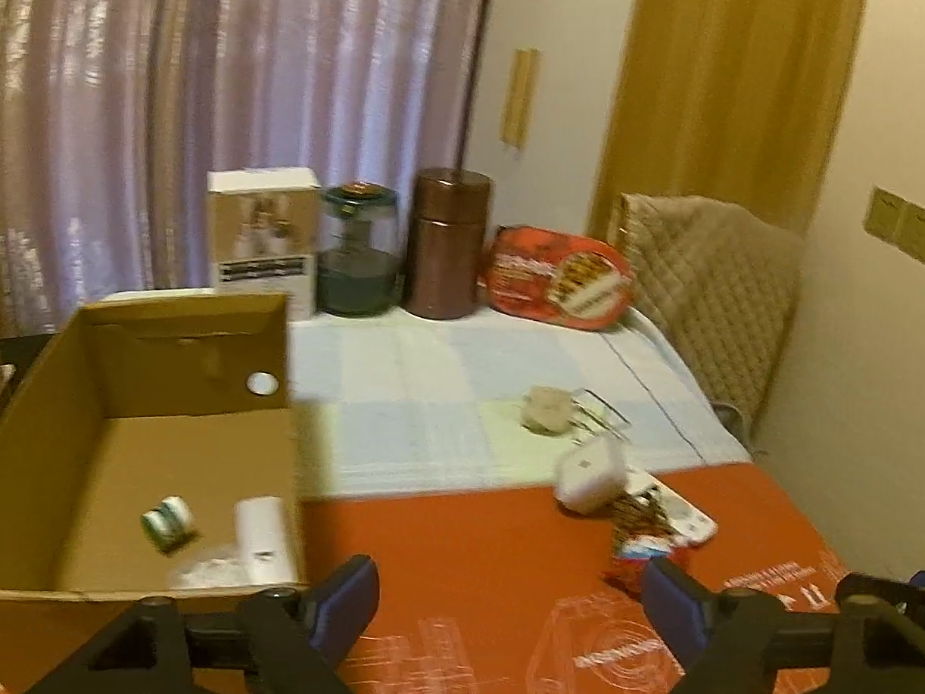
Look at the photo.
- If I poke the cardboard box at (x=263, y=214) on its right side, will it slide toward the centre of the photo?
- No.
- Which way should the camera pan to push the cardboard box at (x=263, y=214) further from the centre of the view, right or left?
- Right.
